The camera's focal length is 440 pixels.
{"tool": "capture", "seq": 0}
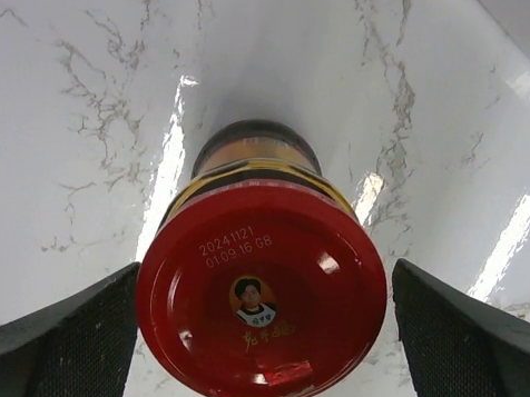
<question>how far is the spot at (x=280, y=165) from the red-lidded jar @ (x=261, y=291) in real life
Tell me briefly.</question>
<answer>Around 3.9 cm.</answer>
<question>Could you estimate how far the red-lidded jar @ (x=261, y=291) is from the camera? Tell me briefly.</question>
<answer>Around 10.9 cm.</answer>
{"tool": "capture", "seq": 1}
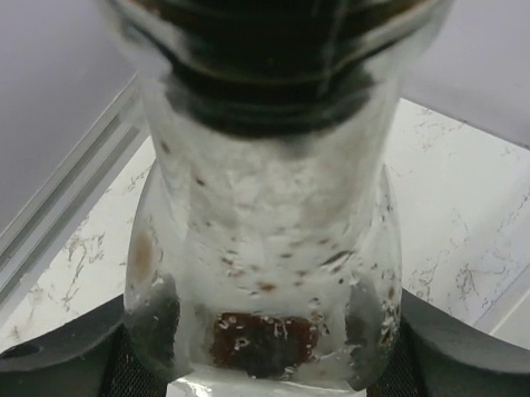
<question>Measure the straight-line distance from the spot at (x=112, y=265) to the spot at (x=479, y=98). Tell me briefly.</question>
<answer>Estimated: 28.6 cm.</answer>
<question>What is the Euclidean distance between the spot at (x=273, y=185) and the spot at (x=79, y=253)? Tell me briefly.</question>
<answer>Close to 25.4 cm.</answer>
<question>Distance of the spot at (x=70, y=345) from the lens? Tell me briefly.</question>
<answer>It's 7.9 cm away.</answer>
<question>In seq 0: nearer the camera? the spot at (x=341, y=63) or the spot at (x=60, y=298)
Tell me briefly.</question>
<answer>The spot at (x=341, y=63), by the look of it.</answer>
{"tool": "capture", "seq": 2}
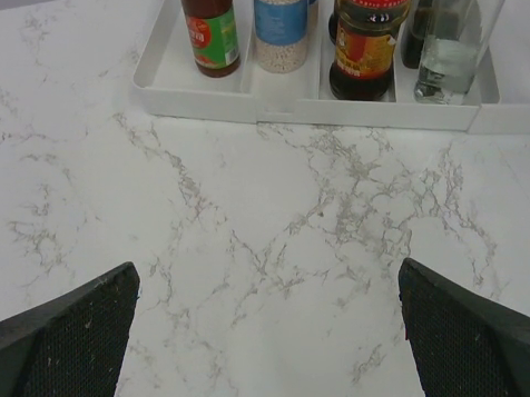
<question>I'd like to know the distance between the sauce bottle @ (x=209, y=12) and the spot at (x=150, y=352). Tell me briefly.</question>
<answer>Roughly 32.9 cm.</answer>
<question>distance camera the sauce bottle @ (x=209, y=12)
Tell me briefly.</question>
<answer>That's 44.2 cm.</answer>
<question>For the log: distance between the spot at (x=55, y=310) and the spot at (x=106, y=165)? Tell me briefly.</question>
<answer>It comes to 39.0 cm.</answer>
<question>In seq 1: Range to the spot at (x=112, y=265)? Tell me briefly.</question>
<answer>About 27.9 cm from the camera.</answer>
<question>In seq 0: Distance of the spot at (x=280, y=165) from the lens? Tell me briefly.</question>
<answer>Maybe 12.8 cm.</answer>
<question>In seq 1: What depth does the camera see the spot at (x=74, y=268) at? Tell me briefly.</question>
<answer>I'd say 27.9 cm.</answer>
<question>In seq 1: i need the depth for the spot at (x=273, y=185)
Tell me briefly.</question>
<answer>The camera is 6.4 cm from the spot at (x=273, y=185).</answer>
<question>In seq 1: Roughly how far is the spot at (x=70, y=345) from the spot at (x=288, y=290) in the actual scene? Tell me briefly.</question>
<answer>Close to 4.1 cm.</answer>
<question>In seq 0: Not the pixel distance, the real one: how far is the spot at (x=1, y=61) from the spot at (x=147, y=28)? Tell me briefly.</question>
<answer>approx 7.5 cm</answer>
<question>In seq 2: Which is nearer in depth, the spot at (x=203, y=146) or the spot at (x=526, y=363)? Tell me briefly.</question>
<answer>The spot at (x=526, y=363) is nearer.</answer>
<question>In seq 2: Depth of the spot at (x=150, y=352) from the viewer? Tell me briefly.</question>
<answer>Depth: 36.7 cm.</answer>
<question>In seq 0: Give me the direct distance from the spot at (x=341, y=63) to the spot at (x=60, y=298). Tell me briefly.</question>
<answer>The distance is about 21.0 cm.</answer>
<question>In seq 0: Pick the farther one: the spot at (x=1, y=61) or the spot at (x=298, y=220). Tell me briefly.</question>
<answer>The more distant is the spot at (x=1, y=61).</answer>
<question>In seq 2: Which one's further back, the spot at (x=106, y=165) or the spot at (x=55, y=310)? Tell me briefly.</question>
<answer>The spot at (x=106, y=165).</answer>
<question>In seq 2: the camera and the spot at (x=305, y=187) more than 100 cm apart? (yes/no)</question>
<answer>No</answer>
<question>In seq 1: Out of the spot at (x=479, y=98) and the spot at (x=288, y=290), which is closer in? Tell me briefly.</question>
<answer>Looks like the spot at (x=288, y=290).</answer>
